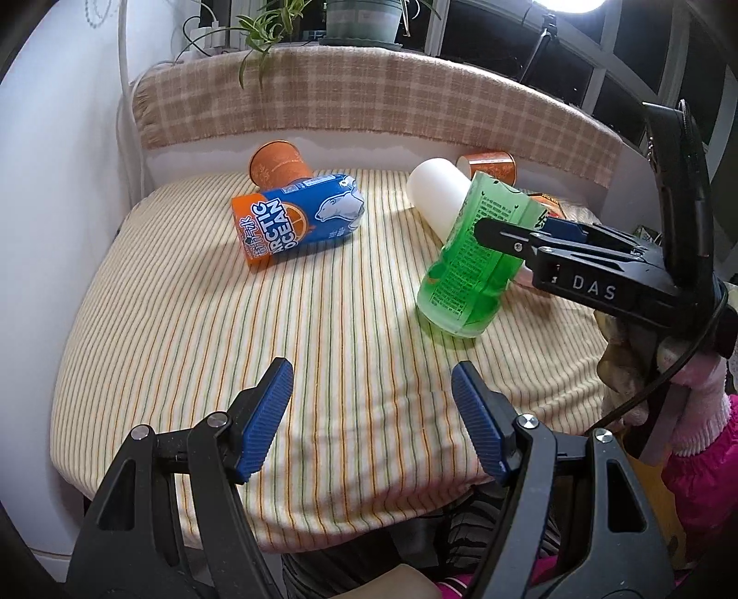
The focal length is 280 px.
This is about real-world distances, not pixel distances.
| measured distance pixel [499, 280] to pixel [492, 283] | 0.5 cm |
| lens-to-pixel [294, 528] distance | 12.0 cm |
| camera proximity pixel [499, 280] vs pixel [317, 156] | pixel [499, 280] |
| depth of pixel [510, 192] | 14.9 cm |
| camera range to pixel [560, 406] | 18.2 cm |
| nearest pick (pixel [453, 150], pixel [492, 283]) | pixel [492, 283] |
